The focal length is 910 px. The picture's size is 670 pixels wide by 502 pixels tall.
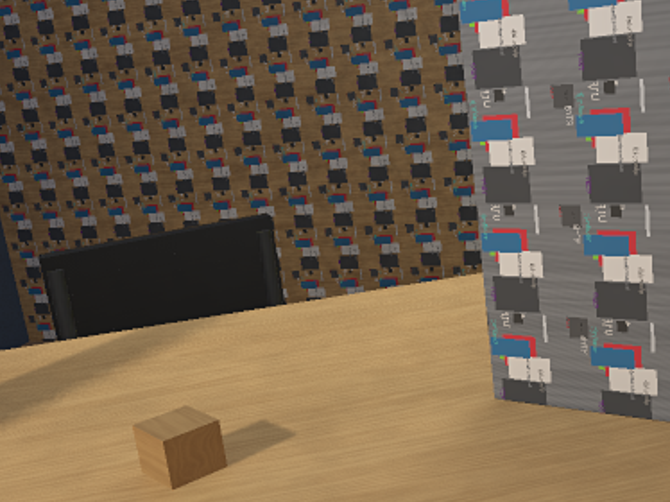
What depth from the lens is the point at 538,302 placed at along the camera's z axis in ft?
1.391

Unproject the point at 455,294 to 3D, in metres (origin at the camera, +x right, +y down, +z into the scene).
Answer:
(0.089, 0.032, 0.657)

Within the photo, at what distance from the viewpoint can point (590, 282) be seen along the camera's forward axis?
1.327 feet

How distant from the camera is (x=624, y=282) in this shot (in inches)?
15.51

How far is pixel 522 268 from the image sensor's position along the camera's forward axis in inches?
16.73

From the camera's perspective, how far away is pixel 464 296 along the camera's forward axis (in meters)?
0.649

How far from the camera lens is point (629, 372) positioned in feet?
1.320

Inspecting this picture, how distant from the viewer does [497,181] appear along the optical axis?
0.423 metres

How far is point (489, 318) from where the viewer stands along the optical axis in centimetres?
44.3

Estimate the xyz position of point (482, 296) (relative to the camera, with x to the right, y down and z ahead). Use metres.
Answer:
(0.106, 0.033, 0.643)

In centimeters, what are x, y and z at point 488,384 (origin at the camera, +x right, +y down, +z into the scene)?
(8.2, 7.1, 47.5)

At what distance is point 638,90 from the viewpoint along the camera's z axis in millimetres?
370
